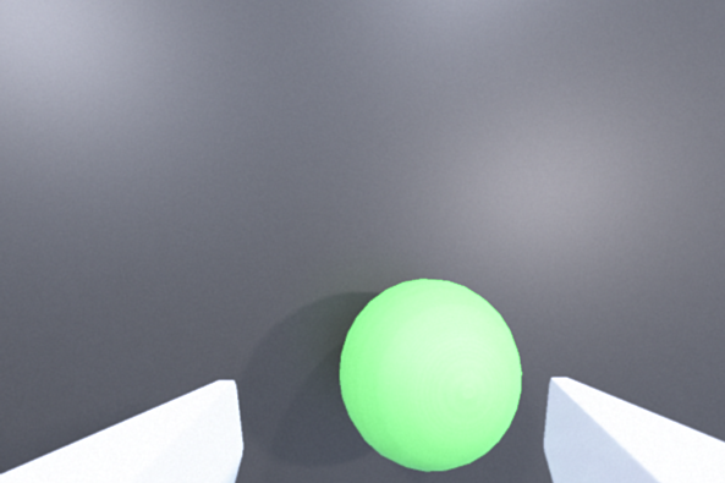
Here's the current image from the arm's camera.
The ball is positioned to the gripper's right.
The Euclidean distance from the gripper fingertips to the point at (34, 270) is 152 millimetres.
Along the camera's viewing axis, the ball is 143 millimetres out.
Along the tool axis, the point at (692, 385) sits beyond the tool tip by 133 millimetres.
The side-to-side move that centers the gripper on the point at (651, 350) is 137 millimetres to the right.
